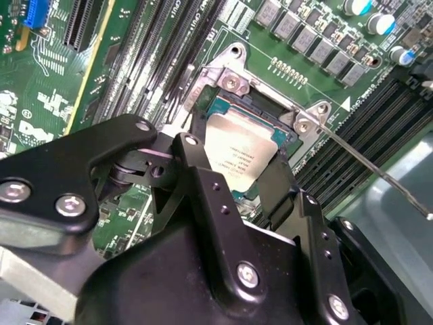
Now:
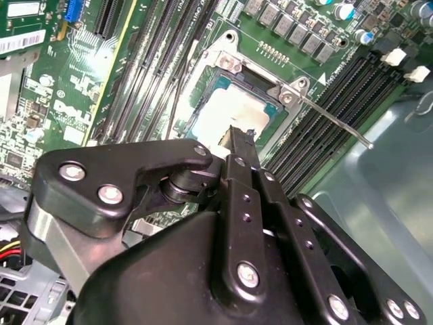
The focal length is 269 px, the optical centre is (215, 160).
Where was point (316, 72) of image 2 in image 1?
[339, 96]
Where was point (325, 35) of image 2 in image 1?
[353, 52]
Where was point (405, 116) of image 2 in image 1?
out of view
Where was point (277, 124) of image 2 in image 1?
[288, 154]
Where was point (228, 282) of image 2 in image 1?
on the gripper
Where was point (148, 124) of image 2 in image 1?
hidden
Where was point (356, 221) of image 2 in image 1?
hidden
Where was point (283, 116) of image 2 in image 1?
[296, 145]
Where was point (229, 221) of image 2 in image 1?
on the gripper
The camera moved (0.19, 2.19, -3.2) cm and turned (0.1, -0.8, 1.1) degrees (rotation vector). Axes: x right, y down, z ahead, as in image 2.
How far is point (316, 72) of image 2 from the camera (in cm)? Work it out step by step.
Match in image 1: (339, 96)
Lens distortion: small
With the camera's turn undone = (339, 96) rotated by (-0.1, 0.8, -1.1) degrees = (342, 94)
Parallax in x = 342 - 316 = 26 px
Pixels from centre = 342 - 215 = 127 px
Depth = (focal length * move right - pixels from centre * move ahead) / parallax = (269 * 0.19 - 127 * (-3.2)) / 26 = (51.11 - (-406.4)) / 26 = 457.51 / 26 = 17.6 cm
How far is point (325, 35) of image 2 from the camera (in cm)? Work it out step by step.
Match in image 1: (353, 52)
Lens distortion: small
With the camera's turn undone = (353, 52) rotated by (-0.1, 0.8, -1.1) degrees = (356, 49)
Parallax in x = 356 - 325 = 31 px
Pixels from centre = 356 - 215 = 141 px
Depth = (focal length * move right - pixels from centre * move ahead) / parallax = (269 * 0.19 - 141 * (-3.2)) / 31 = (51.11 - (-451.2)) / 31 = 502.31 / 31 = 16.2 cm
